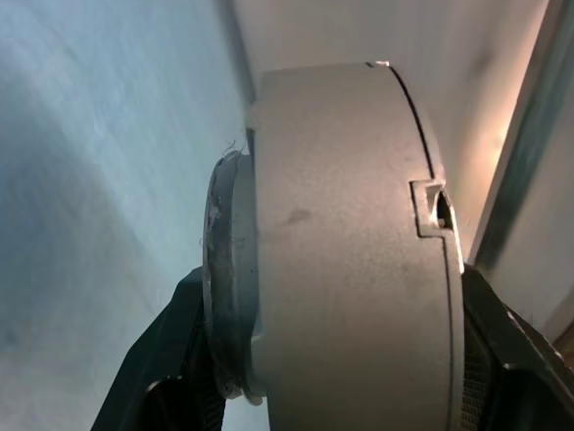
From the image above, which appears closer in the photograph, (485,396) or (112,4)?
(485,396)

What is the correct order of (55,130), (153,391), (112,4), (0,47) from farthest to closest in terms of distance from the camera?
1. (112,4)
2. (55,130)
3. (0,47)
4. (153,391)

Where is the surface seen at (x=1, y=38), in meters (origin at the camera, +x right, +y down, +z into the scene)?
(-0.107, -0.066, 0.140)

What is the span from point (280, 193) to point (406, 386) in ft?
0.120

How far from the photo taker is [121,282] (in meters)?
0.206

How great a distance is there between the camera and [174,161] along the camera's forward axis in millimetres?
302

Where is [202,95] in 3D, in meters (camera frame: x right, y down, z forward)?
(-0.087, -0.123, 0.393)

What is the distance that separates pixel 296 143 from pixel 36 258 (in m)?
0.130

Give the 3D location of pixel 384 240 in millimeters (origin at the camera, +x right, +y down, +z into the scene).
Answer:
(16, 4, 62)

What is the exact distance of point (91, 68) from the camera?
0.649 ft

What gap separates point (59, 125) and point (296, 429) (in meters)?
0.166

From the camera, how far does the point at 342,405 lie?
0.199 ft

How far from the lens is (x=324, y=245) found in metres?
0.061

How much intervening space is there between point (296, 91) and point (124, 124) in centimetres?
18.6

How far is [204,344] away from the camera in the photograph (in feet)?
0.228

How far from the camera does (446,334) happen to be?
0.061 metres

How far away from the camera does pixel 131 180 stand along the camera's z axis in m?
0.230

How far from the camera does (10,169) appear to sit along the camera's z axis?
0.139m

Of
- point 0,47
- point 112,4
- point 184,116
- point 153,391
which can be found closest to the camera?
point 153,391

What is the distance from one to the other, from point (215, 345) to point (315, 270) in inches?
0.99

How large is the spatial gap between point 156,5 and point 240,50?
0.321 meters

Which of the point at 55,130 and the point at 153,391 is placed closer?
the point at 153,391
